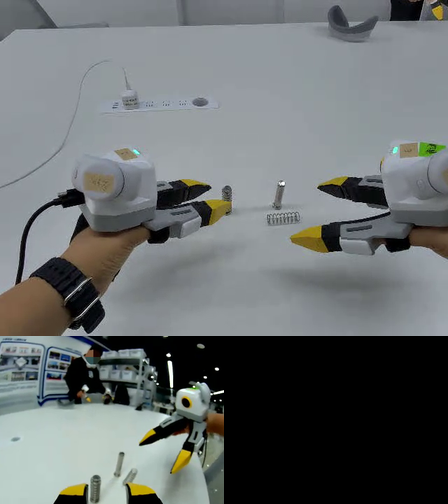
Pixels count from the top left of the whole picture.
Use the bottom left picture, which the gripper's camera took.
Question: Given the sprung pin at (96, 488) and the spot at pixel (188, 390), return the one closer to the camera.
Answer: The sprung pin at (96, 488)

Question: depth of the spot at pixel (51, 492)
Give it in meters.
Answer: About 0.144 meters

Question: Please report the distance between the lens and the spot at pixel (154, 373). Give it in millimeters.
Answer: About 3047 millimeters

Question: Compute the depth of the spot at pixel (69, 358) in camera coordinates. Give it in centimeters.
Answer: About 212.3 centimeters

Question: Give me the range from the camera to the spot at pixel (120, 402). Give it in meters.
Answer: About 2.360 meters

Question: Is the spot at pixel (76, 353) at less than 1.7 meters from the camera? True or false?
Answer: False

